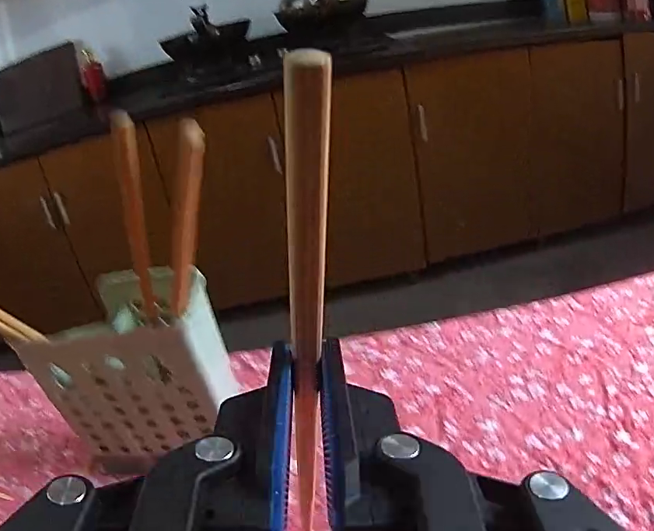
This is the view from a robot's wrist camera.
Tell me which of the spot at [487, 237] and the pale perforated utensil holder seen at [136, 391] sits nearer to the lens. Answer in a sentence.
The pale perforated utensil holder seen at [136, 391] is the nearer one.
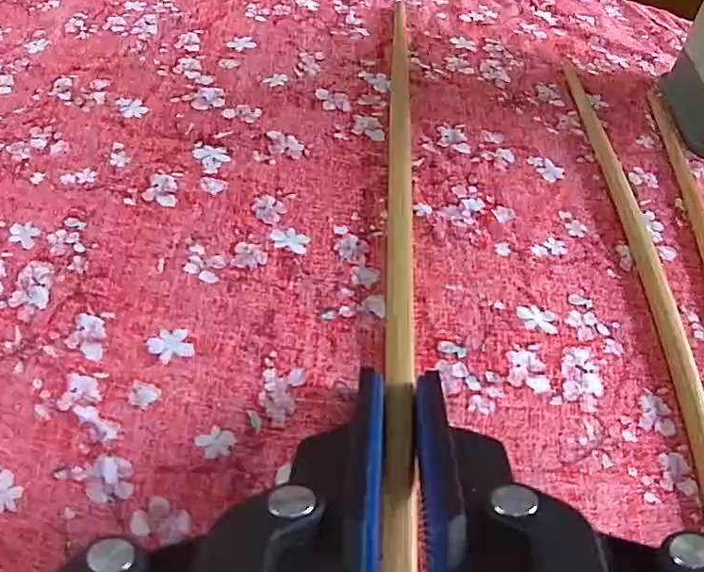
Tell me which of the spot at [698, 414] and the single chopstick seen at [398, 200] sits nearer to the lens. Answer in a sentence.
The spot at [698, 414] is the nearer one.
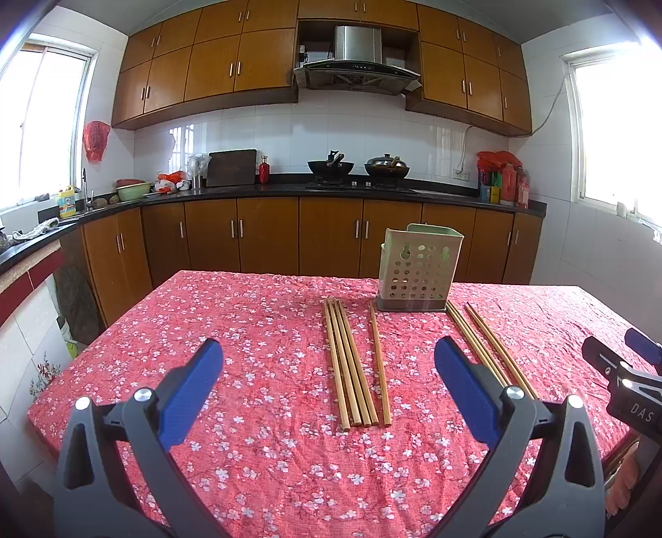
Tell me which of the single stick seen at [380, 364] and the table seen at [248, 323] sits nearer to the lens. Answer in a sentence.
The single stick is the nearer one.
